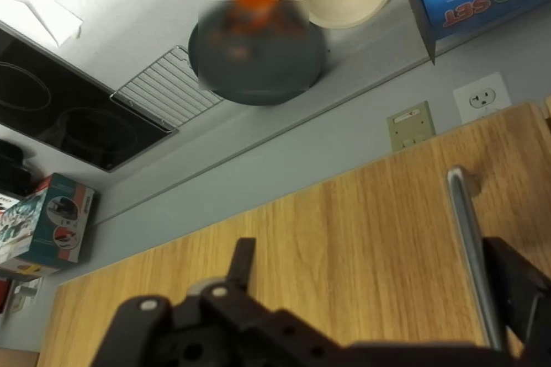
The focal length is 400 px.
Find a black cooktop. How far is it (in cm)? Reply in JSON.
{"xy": [41, 94], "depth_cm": 88.9}
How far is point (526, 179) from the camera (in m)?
0.176
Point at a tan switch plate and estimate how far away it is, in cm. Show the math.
Location: (410, 126)
Opposite edges: (389, 136), (431, 117)
Span in pixels = √((431 - 389)² + (136 - 117)²) = 46 px
Physical span ≈ 7.0 cm
Distance from the camera = focal length × physical span / span in pixels = 400 × 7.0 / 46 = 60.9 cm
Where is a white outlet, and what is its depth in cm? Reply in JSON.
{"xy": [482, 99], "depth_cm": 59.1}
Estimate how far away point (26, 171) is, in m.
1.123
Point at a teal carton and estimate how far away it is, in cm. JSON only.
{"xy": [49, 226], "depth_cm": 110.7}
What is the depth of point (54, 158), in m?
1.108
